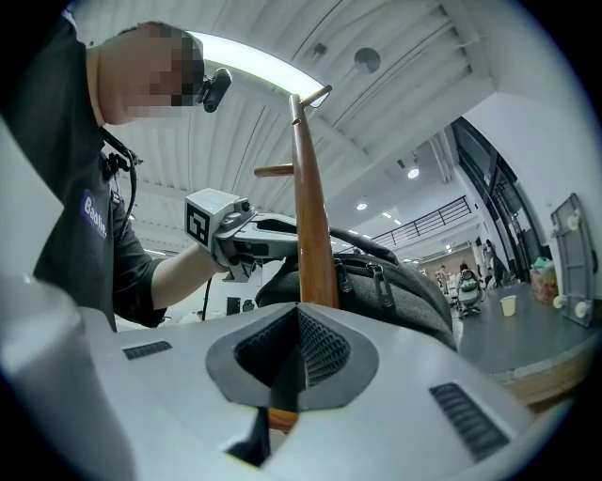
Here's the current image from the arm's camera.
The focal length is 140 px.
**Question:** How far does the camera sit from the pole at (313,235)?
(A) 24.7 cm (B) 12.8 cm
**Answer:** (B) 12.8 cm

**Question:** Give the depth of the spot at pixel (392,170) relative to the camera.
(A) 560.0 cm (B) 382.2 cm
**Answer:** (B) 382.2 cm

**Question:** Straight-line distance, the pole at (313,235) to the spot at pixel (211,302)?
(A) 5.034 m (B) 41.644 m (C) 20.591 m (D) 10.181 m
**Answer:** (A) 5.034 m

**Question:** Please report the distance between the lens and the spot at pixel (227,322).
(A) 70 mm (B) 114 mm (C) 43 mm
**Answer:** (A) 70 mm

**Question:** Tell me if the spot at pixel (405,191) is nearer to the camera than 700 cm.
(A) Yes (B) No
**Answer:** (A) Yes

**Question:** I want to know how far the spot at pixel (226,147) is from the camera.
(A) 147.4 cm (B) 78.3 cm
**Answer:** (A) 147.4 cm

